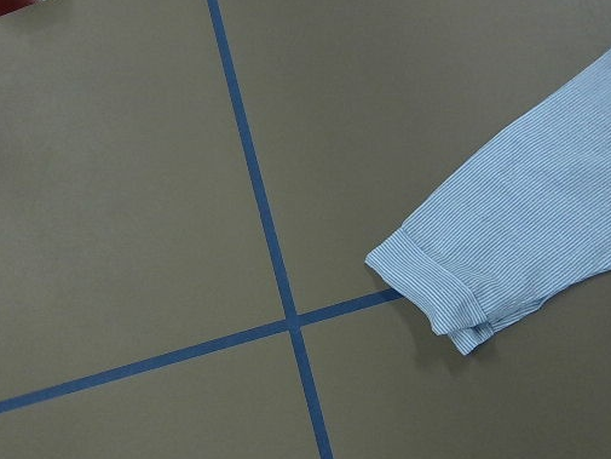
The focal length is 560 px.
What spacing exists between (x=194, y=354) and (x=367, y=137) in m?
0.242

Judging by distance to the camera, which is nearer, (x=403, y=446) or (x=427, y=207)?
(x=403, y=446)

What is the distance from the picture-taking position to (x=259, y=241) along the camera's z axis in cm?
49.7

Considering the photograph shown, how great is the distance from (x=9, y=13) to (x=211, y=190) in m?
0.309

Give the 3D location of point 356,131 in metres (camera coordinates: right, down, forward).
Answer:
(0.046, -0.088, 0.507)

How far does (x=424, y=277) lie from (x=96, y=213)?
0.307 metres

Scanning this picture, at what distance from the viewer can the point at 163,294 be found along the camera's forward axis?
50.0 centimetres

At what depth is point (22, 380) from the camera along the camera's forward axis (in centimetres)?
50.4

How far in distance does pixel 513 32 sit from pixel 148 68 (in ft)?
1.130

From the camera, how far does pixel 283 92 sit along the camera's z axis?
1.737 feet

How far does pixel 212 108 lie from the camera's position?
538 mm

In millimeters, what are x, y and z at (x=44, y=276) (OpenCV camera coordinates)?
(-241, 44, 526)

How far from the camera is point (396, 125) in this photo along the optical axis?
1.645 feet

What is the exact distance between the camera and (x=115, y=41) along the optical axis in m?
0.576

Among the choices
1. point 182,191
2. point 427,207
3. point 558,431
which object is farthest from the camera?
point 182,191

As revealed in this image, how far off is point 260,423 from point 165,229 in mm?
192

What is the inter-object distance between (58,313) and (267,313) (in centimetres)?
19.4

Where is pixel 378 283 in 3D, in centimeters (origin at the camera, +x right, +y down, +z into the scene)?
(6.1, 4.6, 47.0)

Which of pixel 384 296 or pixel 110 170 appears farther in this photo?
pixel 110 170

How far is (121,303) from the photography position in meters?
0.505

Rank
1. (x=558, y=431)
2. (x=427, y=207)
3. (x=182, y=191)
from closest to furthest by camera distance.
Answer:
(x=558, y=431)
(x=427, y=207)
(x=182, y=191)

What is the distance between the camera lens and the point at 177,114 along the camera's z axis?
0.543 meters

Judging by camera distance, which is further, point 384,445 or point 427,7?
point 427,7
